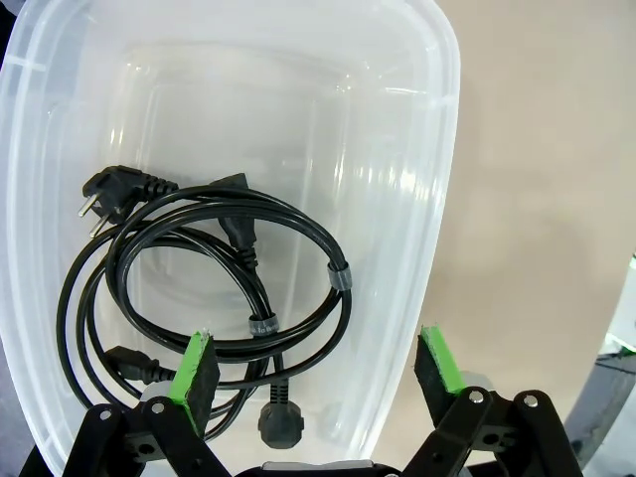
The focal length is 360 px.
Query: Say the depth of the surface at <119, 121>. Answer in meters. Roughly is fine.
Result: It's roughly 0.21 m from the lens.
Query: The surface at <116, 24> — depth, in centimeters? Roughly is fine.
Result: That's 15 cm.
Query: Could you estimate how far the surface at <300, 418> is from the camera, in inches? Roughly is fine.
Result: Around 10 in.
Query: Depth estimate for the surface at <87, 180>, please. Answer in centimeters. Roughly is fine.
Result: Looks like 20 cm.
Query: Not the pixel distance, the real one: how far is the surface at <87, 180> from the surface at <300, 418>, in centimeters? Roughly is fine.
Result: Close to 22 cm.
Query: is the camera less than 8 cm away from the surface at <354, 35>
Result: no
